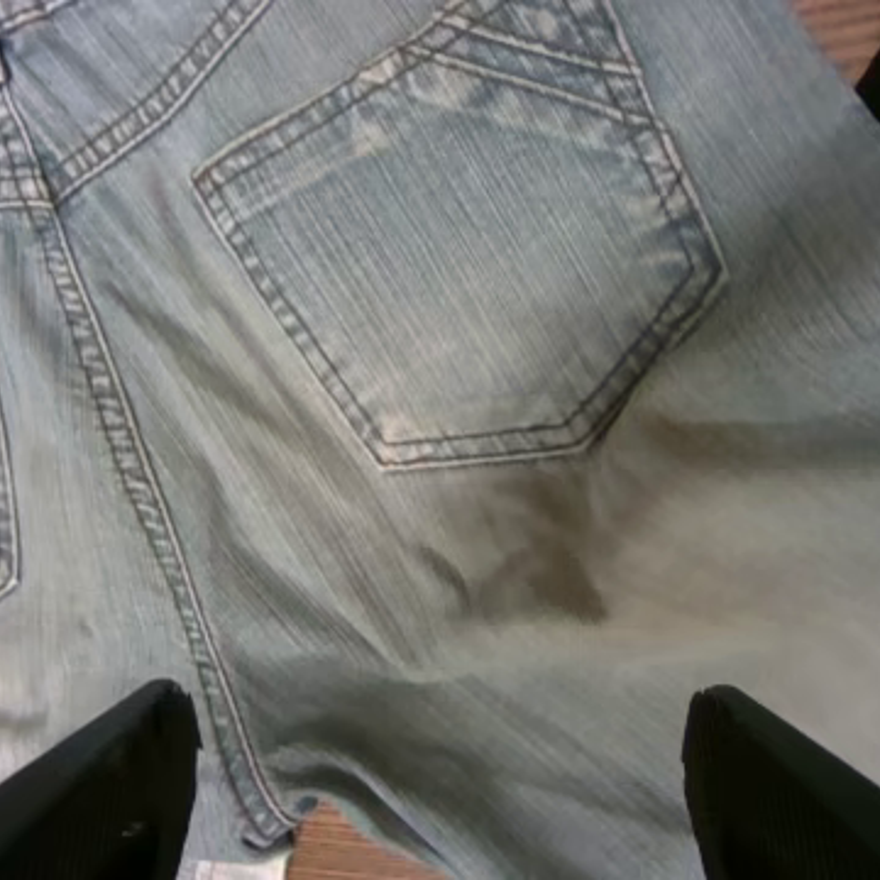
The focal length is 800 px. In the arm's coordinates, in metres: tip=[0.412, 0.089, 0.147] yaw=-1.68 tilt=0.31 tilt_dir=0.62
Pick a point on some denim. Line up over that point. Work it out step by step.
Denim: pixel (480, 380)
Where the gripper would land: (544, 451)
Offset right in the picture ≈ -0.019 m
Offset up in the picture ≈ 0.021 m
Picture right, in the arm's axes = (cos(yaw), sin(yaw)) = (cos(-1.68), sin(-1.68)) = (-0.109, -0.994)
Picture up, in the arm's axes = (-sin(yaw), cos(yaw)) = (0.994, -0.109)
Move = offset right * picture right + offset up * picture up = -0.019 * (-0.109, -0.994) + 0.021 * (0.994, -0.109) = (0.023, 0.017) m
New position = tip + move = (0.412, 0.089) + (0.023, 0.017) = (0.435, 0.106) m
Distance to move = sqrt(0.023^2 + 0.017^2) = 0.029 m
Lined up already (within 0.02 m)? 0.029 >= 0.02, so no
